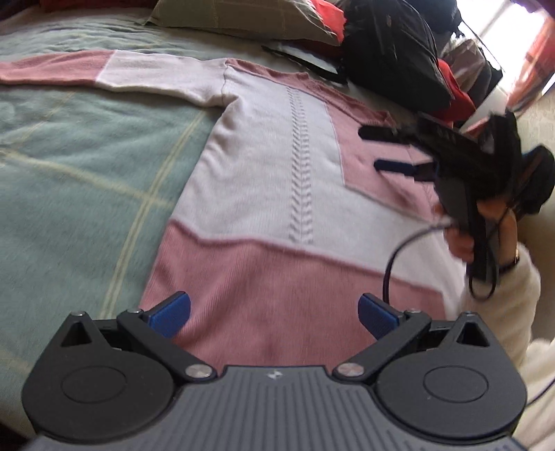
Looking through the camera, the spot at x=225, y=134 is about 23.1 cm away.
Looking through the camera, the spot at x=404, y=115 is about 58.8 cm away.
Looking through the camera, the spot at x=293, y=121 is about 30.0 cm away.
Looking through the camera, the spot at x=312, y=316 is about 17.4 cm away.
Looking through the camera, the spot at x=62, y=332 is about 6.2 cm away.
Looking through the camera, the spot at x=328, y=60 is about 59.5 cm away.
